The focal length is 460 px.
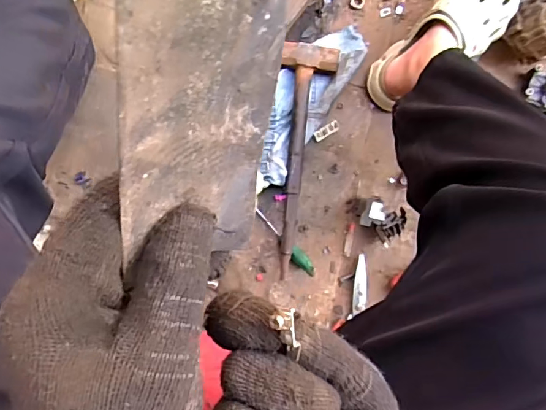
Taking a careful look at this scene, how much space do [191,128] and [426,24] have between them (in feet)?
1.992

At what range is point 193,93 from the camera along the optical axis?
0.142 meters

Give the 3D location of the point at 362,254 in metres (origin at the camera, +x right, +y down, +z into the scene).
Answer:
(0.144, 0.079, 0.740)

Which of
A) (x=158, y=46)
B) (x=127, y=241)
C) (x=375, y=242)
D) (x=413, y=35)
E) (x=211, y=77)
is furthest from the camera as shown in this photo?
(x=375, y=242)

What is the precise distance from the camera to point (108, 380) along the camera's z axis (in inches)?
5.92

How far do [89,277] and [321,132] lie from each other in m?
0.598

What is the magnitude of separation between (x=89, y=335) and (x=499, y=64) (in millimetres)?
814

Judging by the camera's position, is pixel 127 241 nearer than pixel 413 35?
Yes

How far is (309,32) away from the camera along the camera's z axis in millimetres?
716

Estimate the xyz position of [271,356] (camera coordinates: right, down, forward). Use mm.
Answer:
(-1, 61, 187)

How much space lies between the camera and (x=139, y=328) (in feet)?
0.517

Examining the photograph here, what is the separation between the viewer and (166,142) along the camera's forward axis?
15.0cm

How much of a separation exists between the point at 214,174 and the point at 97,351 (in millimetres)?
74

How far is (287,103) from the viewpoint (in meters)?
0.709

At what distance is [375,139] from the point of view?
29.24 inches

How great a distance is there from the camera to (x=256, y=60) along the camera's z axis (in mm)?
147

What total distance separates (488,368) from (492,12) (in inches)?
20.80

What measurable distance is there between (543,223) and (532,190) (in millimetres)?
31

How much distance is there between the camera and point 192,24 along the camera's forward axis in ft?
0.406

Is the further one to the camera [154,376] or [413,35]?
[413,35]

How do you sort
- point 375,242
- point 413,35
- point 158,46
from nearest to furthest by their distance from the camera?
1. point 158,46
2. point 413,35
3. point 375,242

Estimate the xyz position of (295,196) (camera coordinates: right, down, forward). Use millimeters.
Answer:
(34, -12, 694)

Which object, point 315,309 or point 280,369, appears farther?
point 315,309
